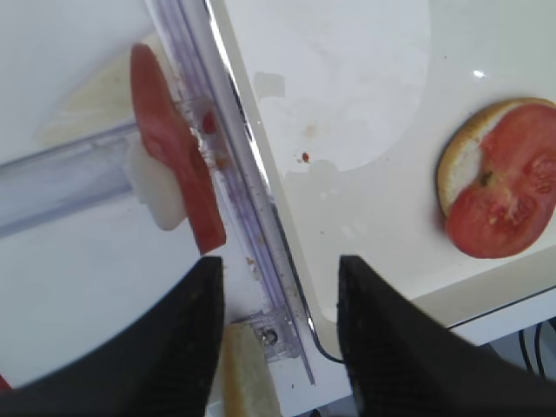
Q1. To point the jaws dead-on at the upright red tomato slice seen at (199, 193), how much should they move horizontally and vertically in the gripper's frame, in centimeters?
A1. You'd go 3.1 centimetres left and 0.8 centimetres up.

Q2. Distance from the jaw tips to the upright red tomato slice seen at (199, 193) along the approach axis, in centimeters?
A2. 5.0 centimetres more.

